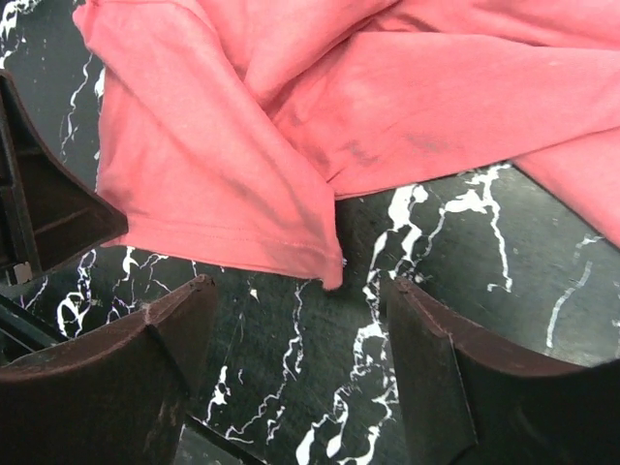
the surface at (272, 290) vs the surface at (0, 151) closest: surface at (0, 151)
real distance the surface at (308, 370) to the surface at (0, 151) (millimetres): 187
the surface at (150, 21) z distance from camera (millimetres): 250
closer one (the surface at (308, 370), the surface at (520, 329)): surface at (520, 329)
the surface at (405, 162) distance from viewpoint (millimetres): 212
the surface at (15, 202) z-depth (millimetres): 191
